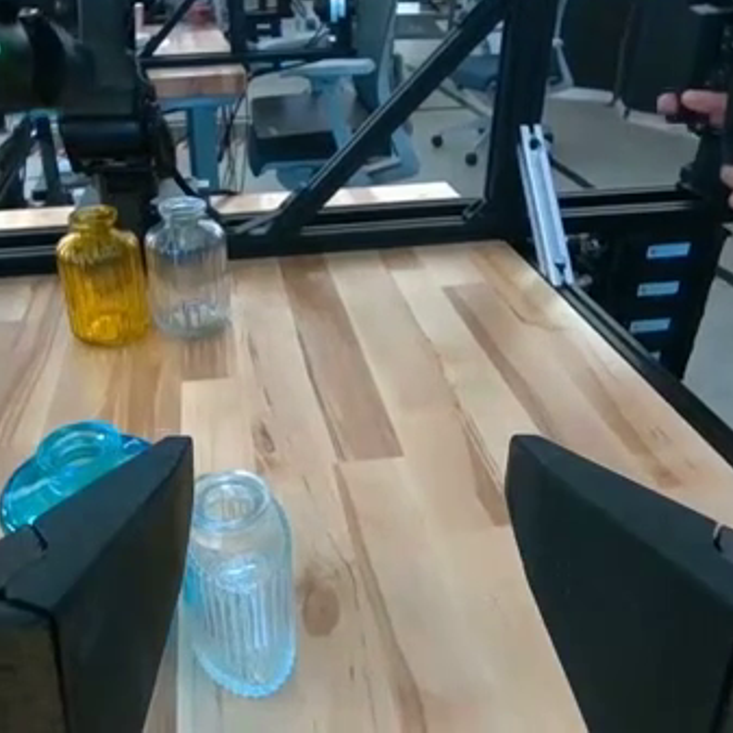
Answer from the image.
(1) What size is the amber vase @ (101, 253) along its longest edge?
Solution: Approximately 10.3 cm
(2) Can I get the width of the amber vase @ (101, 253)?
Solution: Approximately 5.9 cm
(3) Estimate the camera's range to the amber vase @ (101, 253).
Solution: Approximately 51.4 cm
